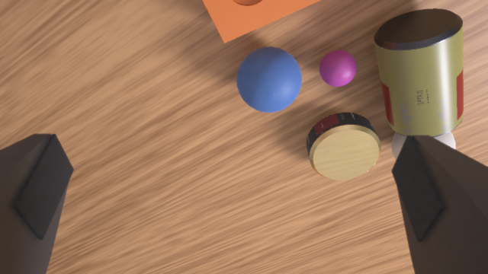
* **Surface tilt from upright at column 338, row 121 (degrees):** 0°
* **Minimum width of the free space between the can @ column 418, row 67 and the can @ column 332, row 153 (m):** 0.018m
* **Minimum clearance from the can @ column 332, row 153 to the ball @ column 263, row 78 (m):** 0.062m
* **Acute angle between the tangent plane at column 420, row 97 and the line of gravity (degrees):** 70°
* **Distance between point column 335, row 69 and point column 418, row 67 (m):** 0.075m
